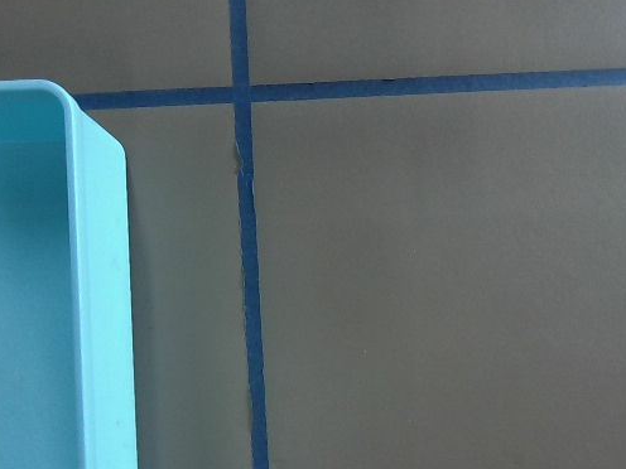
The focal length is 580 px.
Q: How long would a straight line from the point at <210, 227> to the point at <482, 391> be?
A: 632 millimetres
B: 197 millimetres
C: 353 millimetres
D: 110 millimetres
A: B
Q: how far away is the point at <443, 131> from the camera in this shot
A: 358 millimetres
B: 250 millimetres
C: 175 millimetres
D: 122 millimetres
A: A
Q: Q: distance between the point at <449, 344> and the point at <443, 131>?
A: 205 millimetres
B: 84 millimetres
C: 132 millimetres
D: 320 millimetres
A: C
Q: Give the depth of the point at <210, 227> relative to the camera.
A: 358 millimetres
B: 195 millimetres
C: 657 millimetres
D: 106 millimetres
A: A
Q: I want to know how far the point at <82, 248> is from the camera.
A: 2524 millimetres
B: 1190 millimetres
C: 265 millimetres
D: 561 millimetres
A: C
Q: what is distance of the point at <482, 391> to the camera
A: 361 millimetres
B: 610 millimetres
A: A
